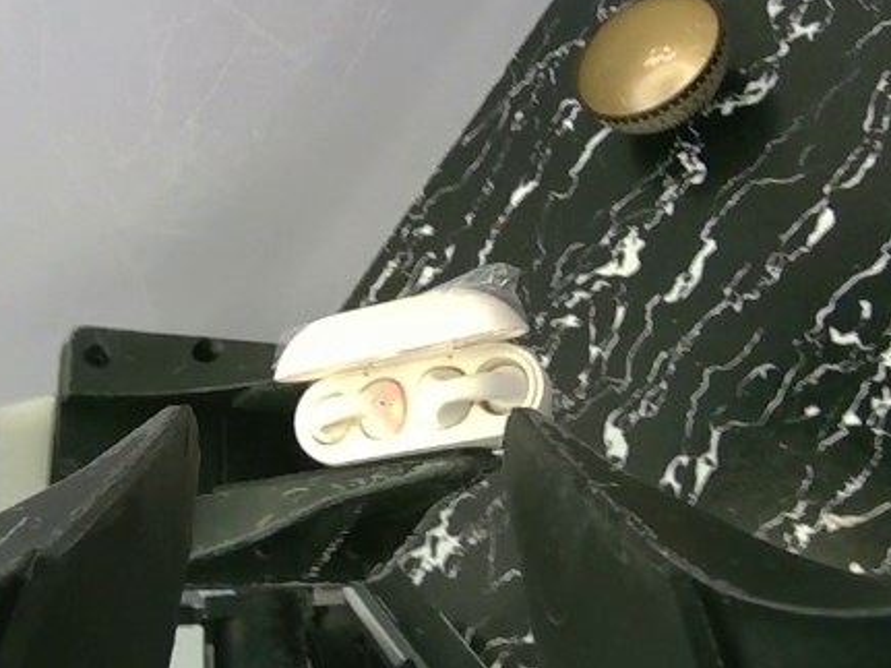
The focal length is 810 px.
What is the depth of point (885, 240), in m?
0.48
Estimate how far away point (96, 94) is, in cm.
63.7
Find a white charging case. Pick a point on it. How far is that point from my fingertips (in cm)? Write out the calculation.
Where the fingertips would meet: pixel (343, 422), depth ≈ 14.9 cm
White charging case: pixel (412, 375), depth ≈ 20.4 cm
Forward = object depth − fingertip depth = 20.4 − 14.9 = 5.5 cm
Right of the fingertips ≈ 1.7 cm
Down from the fingertips ≈ -0.5 cm
Distance = √(forward² + right² + down²) = √(5.5² + 1.7² + (-0.5)²) = 5.8 cm
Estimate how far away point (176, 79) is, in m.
0.66
